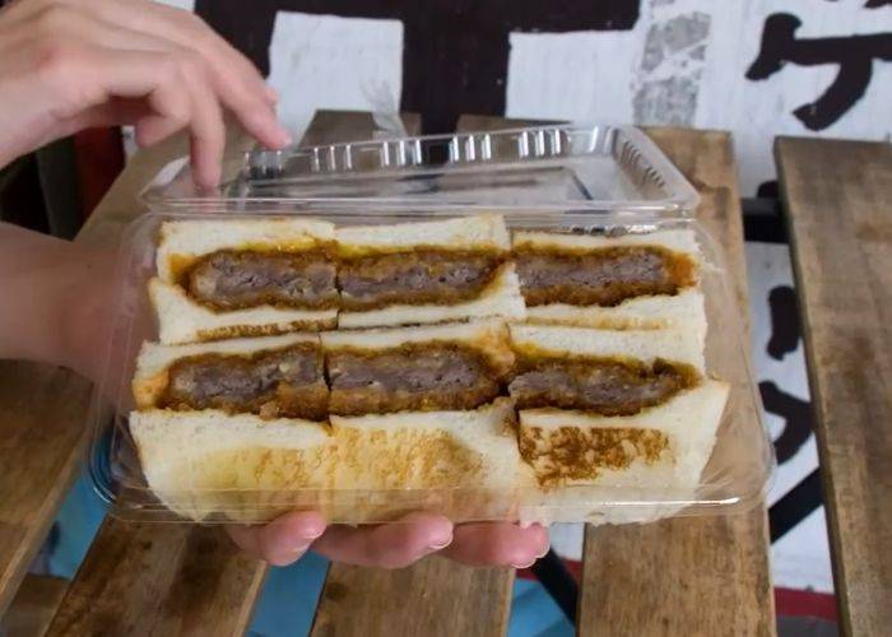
<question>Not the length, the width: how wide is the sandwich half at (613, 412)?</question>
<answer>A grasp on the sandwich half at (613, 412) requires a jaw opening of about 5.2 cm.</answer>
<question>Checking: how far is the sandwich half at (613, 412) from my camera right now?</question>
<answer>The photo places the sandwich half at (613, 412) at a depth of 37.6 cm.</answer>
